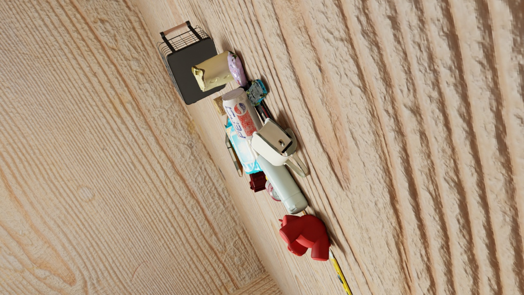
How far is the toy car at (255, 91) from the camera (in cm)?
97.2
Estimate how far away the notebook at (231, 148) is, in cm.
141.3
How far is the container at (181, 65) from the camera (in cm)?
129.2
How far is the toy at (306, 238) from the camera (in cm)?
111.1
